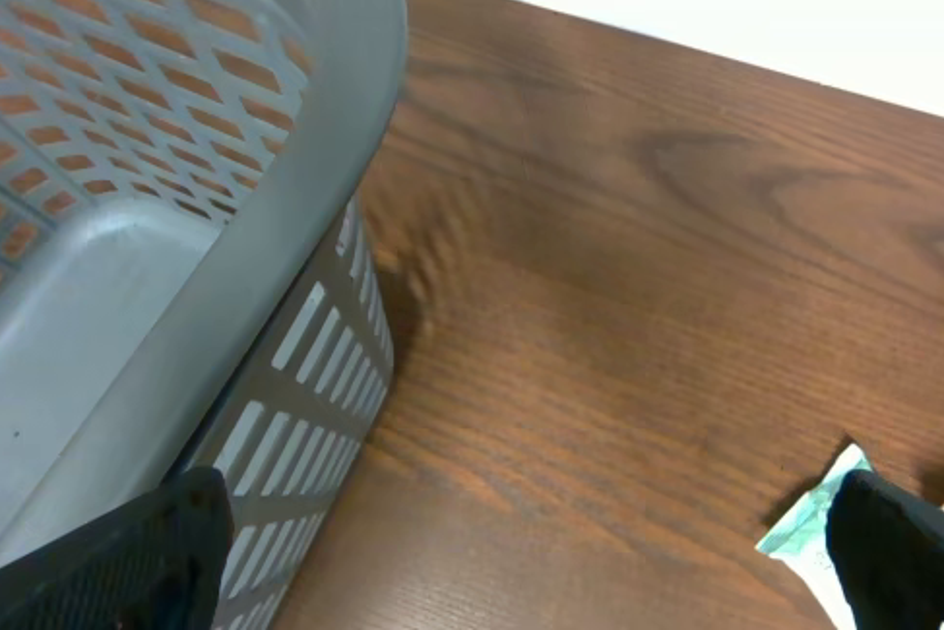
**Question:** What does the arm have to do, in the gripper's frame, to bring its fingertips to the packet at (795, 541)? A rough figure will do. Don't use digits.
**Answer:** fifteen centimetres to the right / twenty centimetres down / seventeen centimetres forward

